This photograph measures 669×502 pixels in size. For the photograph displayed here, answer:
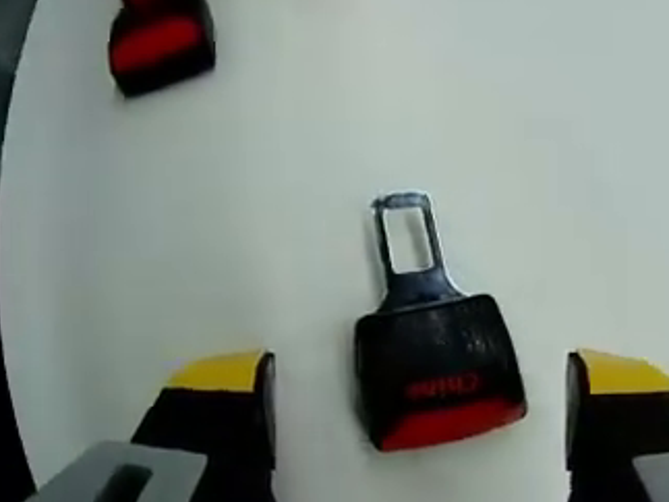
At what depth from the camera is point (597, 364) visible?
0.294 ft

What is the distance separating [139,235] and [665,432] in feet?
0.617

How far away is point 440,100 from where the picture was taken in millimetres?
187

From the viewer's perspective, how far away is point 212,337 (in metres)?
0.162

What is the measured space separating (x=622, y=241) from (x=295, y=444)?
0.157 meters

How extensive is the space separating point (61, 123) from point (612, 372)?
0.256 metres

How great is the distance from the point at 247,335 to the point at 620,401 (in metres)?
0.125

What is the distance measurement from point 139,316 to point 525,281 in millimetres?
154

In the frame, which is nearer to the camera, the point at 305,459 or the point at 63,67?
the point at 305,459

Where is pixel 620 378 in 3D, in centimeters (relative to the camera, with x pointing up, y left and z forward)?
(-3.2, -6.3, 8.2)

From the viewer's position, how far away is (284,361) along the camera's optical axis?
15.8 centimetres

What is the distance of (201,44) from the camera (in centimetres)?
18.1

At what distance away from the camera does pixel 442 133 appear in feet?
0.596

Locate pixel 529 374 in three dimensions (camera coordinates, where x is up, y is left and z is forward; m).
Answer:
(-0.049, -0.071, 0.150)

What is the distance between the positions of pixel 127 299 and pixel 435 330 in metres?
0.121

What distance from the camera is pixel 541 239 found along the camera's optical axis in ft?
0.542

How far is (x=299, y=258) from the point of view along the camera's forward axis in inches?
6.65

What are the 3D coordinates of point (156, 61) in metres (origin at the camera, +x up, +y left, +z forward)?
(0.083, 0.086, 0.179)

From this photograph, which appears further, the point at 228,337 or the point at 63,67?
the point at 63,67

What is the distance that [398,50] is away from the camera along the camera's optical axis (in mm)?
197
